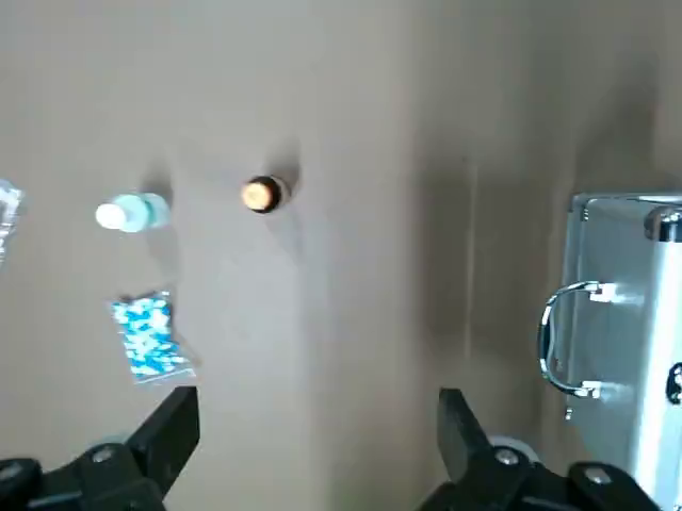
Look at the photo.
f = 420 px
so is the curved metal handle left of the tool tip or what
Return a boolean.
Answer: False
The curved metal handle: still ahead of the fingertips after they advance 500 millimetres in the direction they face? Return a boolean.
Answer: False
